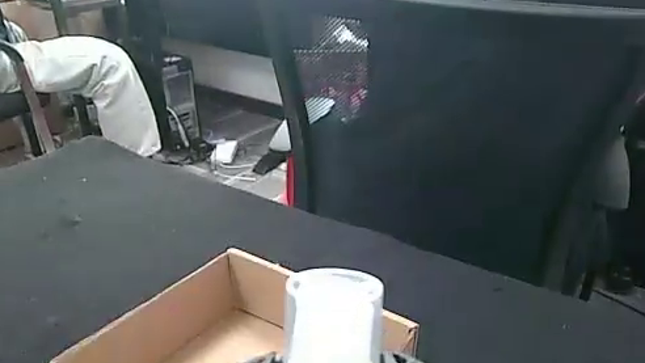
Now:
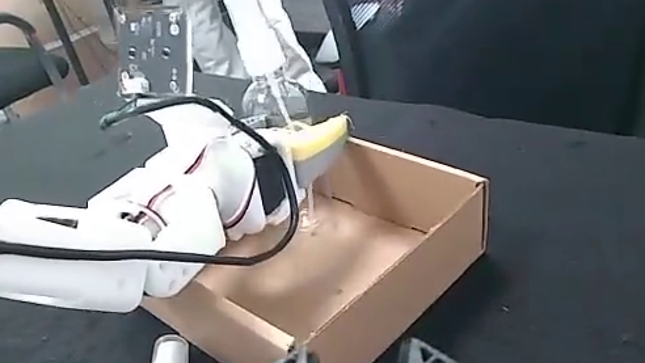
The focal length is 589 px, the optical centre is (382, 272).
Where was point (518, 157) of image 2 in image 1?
[446, 296]
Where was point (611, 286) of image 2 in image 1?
out of view
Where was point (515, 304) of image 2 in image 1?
out of view
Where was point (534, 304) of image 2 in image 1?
out of view
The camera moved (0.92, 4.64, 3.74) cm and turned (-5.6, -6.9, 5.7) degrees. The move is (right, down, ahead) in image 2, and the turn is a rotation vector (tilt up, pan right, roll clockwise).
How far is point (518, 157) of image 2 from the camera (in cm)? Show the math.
Same point in image 1: (446, 296)
Lens distortion: small
Without the rotation = (446, 296) rotated by (5.6, 6.9, -5.7) degrees = (518, 228)
Parallax in y = 228 - 157 = 71 px
Pixels from centre = 228 - 272 = -44 px
Depth = (focal length * move down - pixels from centre * move ahead) / parallax = (589 * 4.64 - (-44) * 3.74) / 71 = (2732.96 - (-164.56)) / 71 = 2897.52 / 71 = 40.8 cm
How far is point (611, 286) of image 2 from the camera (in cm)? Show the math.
Same point in image 1: out of view, so can't triangulate
Depth by eye ~ 30.9 cm
